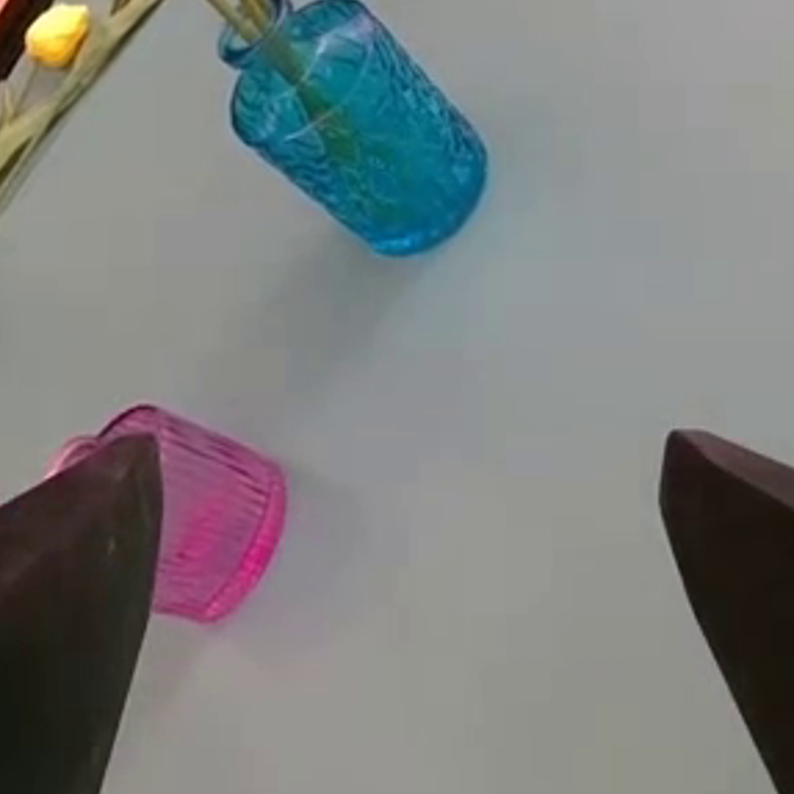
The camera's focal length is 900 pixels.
Width-wise, the blue vase at (344, 117) comes in at 2.3 inches.
Measured in 3D, the distance from the pink vase at (222, 479) to the blue vase at (344, 117) is 5.3 inches.
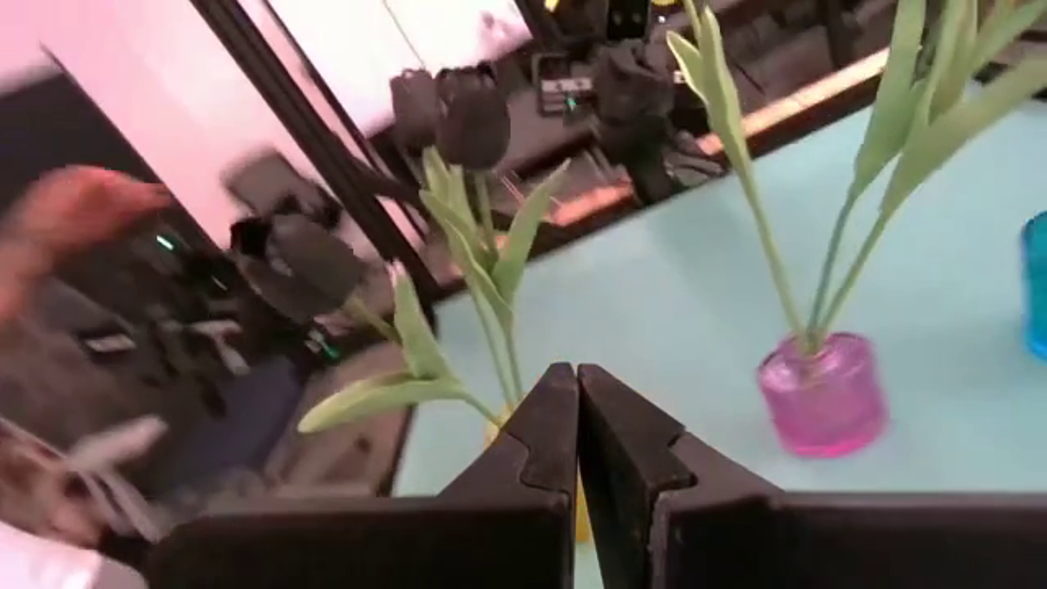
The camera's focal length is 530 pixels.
Width-wise, the purple vase at (820, 386) comes in at 2.6 inches.
